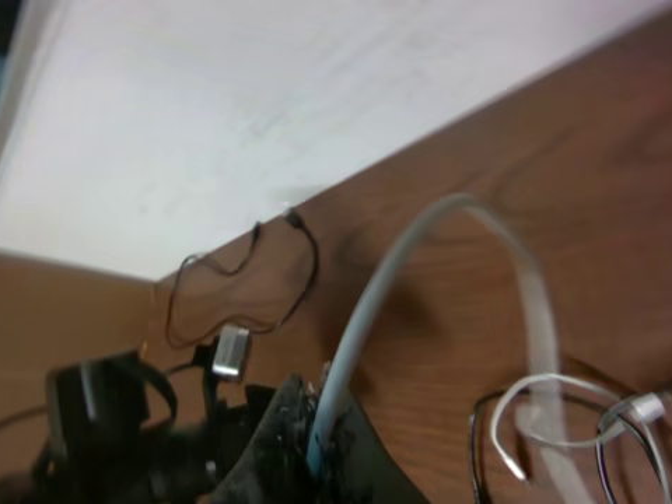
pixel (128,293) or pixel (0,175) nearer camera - Pixel (0,175)
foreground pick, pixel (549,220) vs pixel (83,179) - Pixel (549,220)
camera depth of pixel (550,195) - 39 cm
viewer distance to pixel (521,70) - 42 cm
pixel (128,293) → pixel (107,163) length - 49 cm
